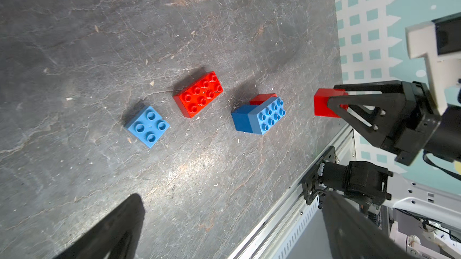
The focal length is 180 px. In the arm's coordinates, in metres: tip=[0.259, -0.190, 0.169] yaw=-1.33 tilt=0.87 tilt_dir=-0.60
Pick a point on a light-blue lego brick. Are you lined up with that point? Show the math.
Light-blue lego brick: at (148, 126)
Going straight down, the gripper lands at: (144, 156)
Gap right in the image: about -0.003 m
Gap up in the image: about 0.034 m
Image right, in the arm's axes = (cos(yaw), sin(yaw)) = (cos(-1.33), sin(-1.33)) = (0.238, -0.971)
Image up, in the arm's axes = (-sin(yaw), cos(yaw)) = (0.971, 0.238)
Move = gap right * image right + gap up * image up = -0.003 * (0.238, -0.971) + 0.034 * (0.971, 0.238) = (0.032, 0.011) m
New position = tip + move = (0.259, -0.190) + (0.032, 0.011) = (0.291, -0.179) m
Distance to move = sqrt(0.032^2 + 0.011^2) = 0.034 m
Lined up (within 0.02 m)? 0.034 >= 0.02, so no
